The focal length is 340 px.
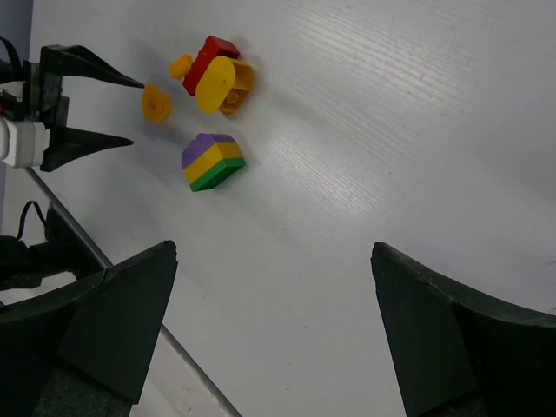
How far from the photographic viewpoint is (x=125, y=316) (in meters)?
0.104

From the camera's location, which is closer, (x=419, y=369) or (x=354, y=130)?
(x=419, y=369)

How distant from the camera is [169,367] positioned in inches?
20.93

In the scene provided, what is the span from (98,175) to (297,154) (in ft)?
1.264

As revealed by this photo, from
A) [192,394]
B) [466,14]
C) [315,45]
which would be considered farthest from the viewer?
[192,394]

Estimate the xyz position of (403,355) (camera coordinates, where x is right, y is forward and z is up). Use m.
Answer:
(0.038, 0.109, -0.048)

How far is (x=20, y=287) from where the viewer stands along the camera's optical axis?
545mm

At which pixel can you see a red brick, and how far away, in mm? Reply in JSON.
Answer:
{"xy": [208, 59], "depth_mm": 349}

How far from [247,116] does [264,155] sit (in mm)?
47

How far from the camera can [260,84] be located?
35.5cm

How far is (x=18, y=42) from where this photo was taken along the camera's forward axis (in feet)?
2.057

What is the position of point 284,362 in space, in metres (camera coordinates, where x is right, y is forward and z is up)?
(-0.001, 0.405, -0.186)

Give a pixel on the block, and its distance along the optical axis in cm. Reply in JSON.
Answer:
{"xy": [212, 162], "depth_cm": 36.9}

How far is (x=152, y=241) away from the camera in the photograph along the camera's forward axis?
50.8 centimetres

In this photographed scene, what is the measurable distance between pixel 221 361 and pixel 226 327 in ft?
0.192

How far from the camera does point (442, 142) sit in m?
0.270

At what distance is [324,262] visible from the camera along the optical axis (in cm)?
35.0

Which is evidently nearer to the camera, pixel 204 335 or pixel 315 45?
pixel 315 45

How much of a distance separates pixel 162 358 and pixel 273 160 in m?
0.387
